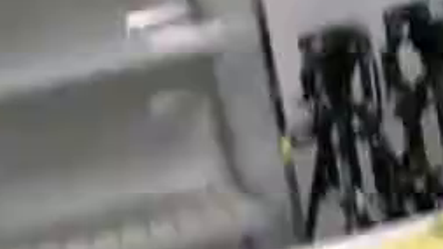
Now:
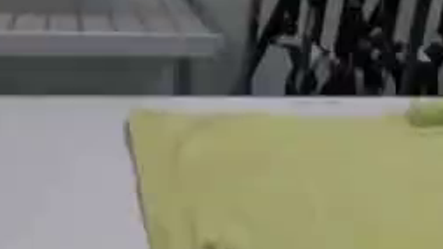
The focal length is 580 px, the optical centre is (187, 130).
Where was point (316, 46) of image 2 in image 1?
[360, 192]
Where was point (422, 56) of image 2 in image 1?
out of view
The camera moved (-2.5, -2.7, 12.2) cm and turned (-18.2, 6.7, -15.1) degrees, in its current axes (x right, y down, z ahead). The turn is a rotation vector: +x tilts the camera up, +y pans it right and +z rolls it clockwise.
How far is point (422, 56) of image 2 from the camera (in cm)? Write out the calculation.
Match in image 1: out of view, so can't triangulate
Estimated depth ≈ 135.8 cm
